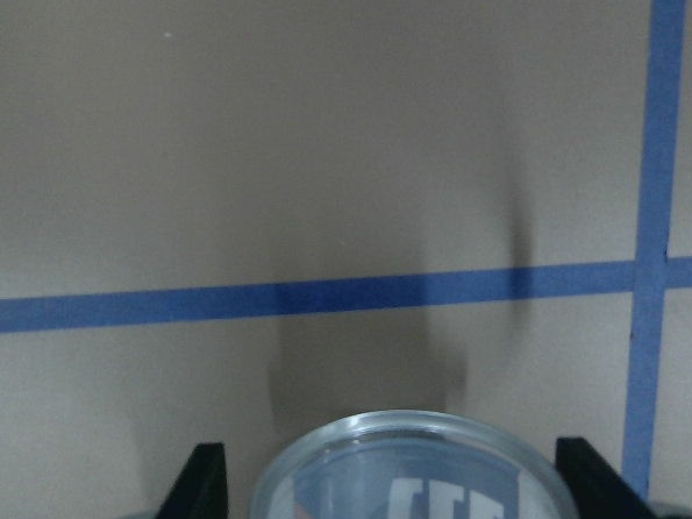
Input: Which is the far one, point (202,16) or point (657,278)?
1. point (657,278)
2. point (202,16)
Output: 1
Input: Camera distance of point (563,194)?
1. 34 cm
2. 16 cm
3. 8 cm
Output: 2
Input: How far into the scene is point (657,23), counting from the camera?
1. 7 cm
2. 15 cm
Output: 2
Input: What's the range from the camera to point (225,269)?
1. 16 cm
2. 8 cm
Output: 1
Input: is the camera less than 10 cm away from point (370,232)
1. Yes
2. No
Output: 2
